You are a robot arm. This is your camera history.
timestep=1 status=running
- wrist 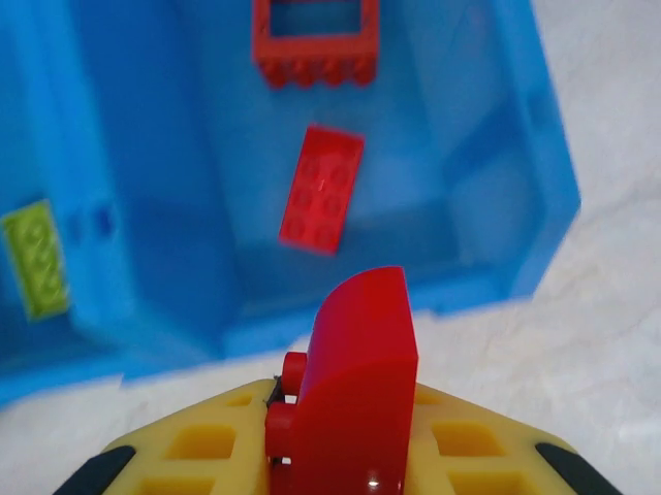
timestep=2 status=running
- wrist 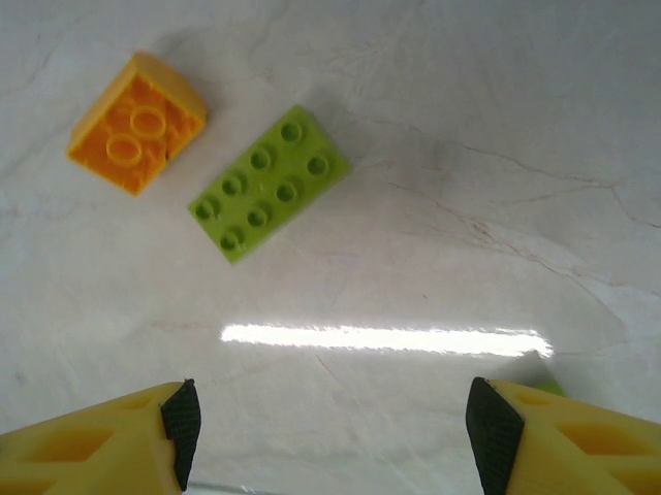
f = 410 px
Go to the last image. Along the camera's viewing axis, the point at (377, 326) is 182mm out.
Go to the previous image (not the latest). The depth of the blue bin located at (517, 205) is 142mm.
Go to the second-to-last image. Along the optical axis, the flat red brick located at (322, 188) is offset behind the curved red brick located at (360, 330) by 150mm.
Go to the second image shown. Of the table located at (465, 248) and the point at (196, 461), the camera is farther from the point at (196, 461).
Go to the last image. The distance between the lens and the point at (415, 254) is 172mm.
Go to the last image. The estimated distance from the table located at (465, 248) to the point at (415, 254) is 20mm.
